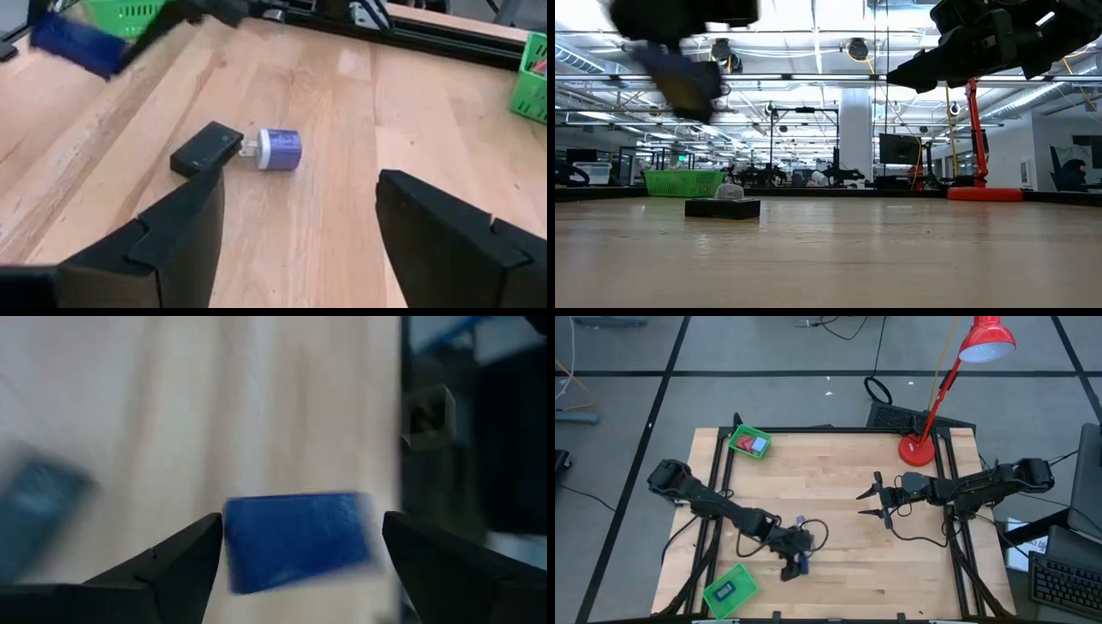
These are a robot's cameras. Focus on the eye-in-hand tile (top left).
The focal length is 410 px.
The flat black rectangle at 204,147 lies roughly 244 millimeters from the fingertips.
